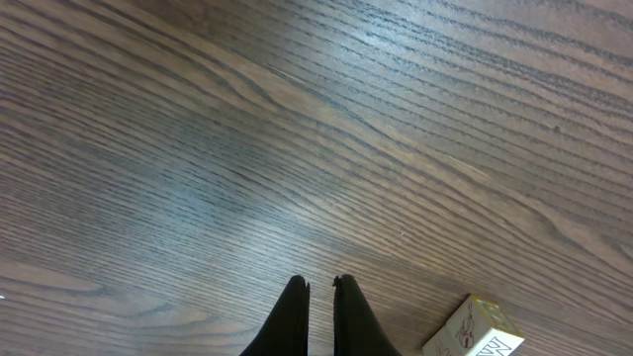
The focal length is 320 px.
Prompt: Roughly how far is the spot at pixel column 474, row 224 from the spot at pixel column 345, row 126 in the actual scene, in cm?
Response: 10.6

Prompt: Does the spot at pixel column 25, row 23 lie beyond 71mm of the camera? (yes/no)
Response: Yes.

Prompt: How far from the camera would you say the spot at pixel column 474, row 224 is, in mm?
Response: 200

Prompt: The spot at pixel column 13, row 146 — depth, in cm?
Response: 15.6

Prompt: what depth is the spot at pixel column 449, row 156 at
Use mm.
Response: 178

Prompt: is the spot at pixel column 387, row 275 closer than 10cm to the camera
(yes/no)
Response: No.

